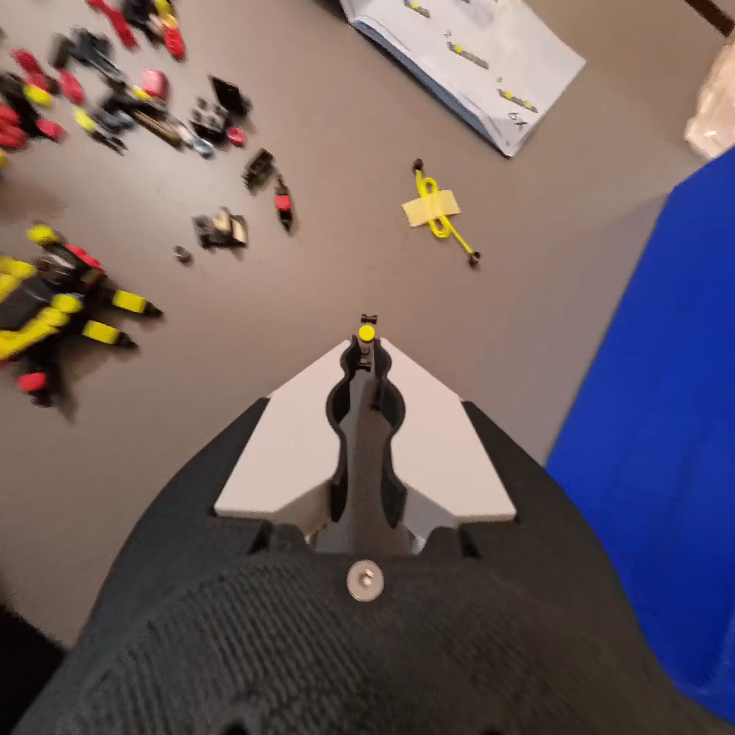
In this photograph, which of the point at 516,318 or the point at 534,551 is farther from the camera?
the point at 516,318

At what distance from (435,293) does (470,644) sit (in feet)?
0.553

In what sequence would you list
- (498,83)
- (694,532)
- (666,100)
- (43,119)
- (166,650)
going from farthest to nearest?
(666,100) > (498,83) > (43,119) > (694,532) > (166,650)

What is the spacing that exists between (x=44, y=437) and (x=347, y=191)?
0.205 m

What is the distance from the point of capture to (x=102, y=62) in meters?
0.168

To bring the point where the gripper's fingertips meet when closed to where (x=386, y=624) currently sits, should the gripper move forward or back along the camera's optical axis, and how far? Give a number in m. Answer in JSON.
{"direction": "back", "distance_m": 0.108}

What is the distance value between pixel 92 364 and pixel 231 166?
0.131m

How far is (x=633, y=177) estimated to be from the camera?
0.217 meters

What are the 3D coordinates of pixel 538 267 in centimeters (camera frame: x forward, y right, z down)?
(19.9, 11.0, -6.5)

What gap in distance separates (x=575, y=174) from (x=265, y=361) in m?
0.240

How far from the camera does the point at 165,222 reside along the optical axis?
169 millimetres

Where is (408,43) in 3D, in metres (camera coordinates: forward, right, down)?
(0.196, 0.026, -0.206)

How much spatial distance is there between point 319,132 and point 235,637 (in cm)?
23.2

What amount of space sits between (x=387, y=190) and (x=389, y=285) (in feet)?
0.198

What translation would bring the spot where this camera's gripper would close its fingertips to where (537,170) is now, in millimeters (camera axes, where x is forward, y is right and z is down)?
(54, 114, -117)

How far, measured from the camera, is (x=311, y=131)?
0.187 meters

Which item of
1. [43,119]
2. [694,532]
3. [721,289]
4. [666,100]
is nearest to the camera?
[694,532]

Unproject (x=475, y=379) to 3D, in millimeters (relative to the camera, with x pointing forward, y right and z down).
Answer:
(184, 65, 7)

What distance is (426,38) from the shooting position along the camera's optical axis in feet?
0.654

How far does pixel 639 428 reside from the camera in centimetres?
13.7

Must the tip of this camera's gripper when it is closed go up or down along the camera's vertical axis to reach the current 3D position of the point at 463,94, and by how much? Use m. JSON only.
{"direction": "up", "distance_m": 0.159}

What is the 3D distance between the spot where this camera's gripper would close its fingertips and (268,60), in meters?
0.186

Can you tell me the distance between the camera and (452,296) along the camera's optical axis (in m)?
0.189

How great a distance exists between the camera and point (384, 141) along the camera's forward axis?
0.194 meters

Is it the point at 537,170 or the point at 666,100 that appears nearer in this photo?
the point at 537,170

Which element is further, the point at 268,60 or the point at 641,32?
the point at 641,32

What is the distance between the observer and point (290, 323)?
0.568 feet
